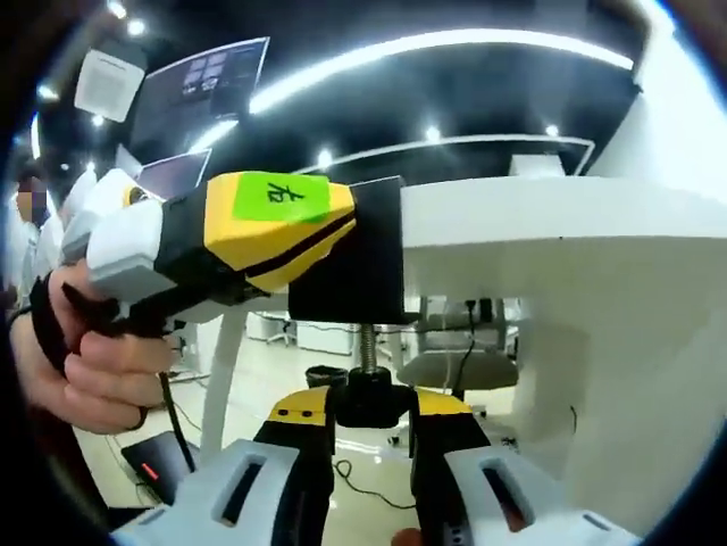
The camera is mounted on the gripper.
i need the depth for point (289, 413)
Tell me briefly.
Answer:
It's roughly 7.7 cm from the lens.
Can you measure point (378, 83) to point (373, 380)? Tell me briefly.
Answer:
About 284.0 cm apart.
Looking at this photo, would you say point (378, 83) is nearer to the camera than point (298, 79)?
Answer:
nope
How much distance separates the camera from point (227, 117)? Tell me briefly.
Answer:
Maybe 54.0 cm.
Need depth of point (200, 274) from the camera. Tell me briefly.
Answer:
It's roughly 6.2 cm from the lens.
